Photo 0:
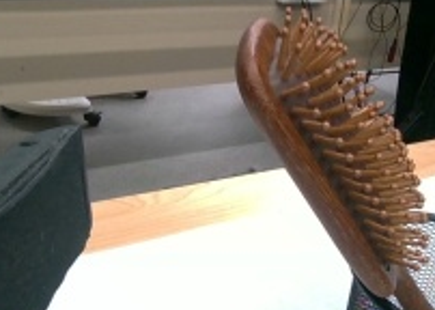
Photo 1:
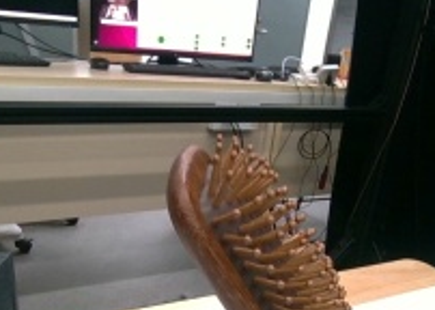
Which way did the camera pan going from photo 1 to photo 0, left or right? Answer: left
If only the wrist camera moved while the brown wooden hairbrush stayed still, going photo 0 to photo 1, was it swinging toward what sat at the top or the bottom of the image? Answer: the top
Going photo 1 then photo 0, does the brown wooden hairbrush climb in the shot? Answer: yes
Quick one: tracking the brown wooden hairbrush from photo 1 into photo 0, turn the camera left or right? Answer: right
